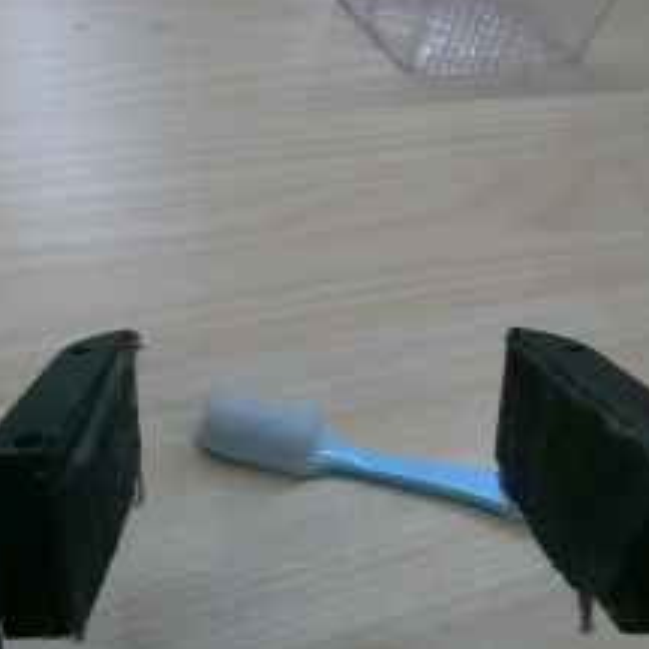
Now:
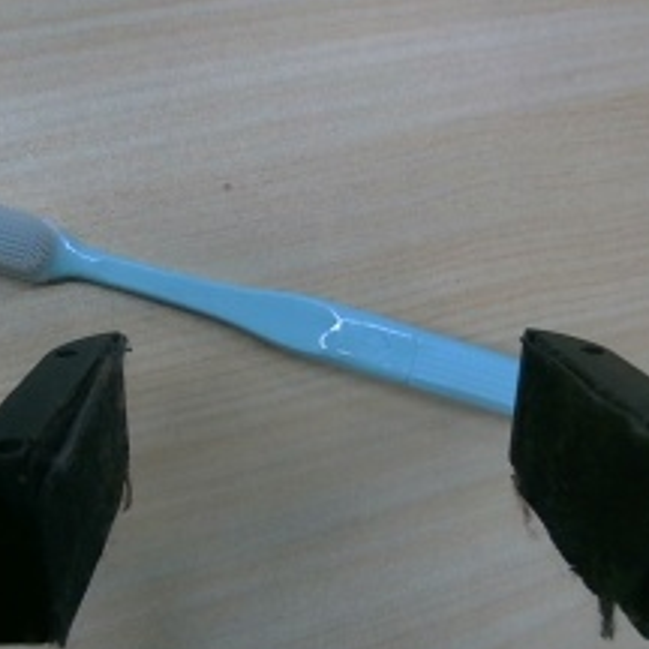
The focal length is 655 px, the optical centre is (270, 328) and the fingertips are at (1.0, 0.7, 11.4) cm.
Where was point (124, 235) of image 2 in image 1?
[371, 437]
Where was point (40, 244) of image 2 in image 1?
[309, 434]
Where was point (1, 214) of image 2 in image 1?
[285, 405]
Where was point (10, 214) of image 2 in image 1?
[291, 404]
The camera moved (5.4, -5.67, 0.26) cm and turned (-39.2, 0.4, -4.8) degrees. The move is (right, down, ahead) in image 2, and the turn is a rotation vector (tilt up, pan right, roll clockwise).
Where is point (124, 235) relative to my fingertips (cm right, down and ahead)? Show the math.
Same point in image 1: (371, 437)
Lens distortion: small
Corrected for the turn = (371, 437) rotated by (39.2, -0.4, 4.8) degrees = (390, -36)
Disparity in y = -36 - 235 = -271 px
Pixels from centre = -36 - 328 = -364 px
Depth = (focal length · move down - pixels from centre · move ahead) / disparity = (655 · (-5.67) - (-364) · 0.26) / (-271) = (-3713.85 - (-94.64)) / (-271) = -3619.21 / (-271) = 13.4 cm
Right of the camera = (x - centre x) · depth / focal length = (124 - 270) · 13.4 / 655 = -3.0 cm
Down from the camera = (y - centre y) · depth / focal length = (235 - 328) · 13.4 / 655 = -1.9 cm
Offset = (right, down, depth) - fingertips = (-3.0, -1.9, 13.4) - (1.0, 0.7, 11.4) = (-4.0, -2.6, 2.0) cm
Would closing now pinch that exact spot? no
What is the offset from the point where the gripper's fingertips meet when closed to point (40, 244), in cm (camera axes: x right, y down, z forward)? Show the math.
Same point in image 1: (309, 434)
Lens distortion: small
Corrected for the turn = (309, 434) rotated by (39.2, -0.4, 4.8) degrees = (320, -46)
Disparity in y = -46 - 244 = -290 px
Pixels from centre = -46 - 328 = -374 px
Depth = (focal length · move down - pixels from centre · move ahead) / disparity = (655 · (-5.67) - (-374) · 0.26) / (-290) = (-3713.85 - (-97.24)) / (-290) = -3616.61 / (-290) = 12.5 cm
Right of the camera = (x - centre x) · depth / focal length = (40 - 270) · 12.5 / 655 = -4.4 cm
Down from the camera = (y - centre y) · depth / focal length = (244 - 328) · 12.5 / 655 = -1.6 cm
Offset = (right, down, depth) - fingertips = (-4.4, -1.6, 12.5) - (1.0, 0.7, 11.4) = (-5.4, -2.3, 1.1) cm
Would closing now pinch that exact spot? no
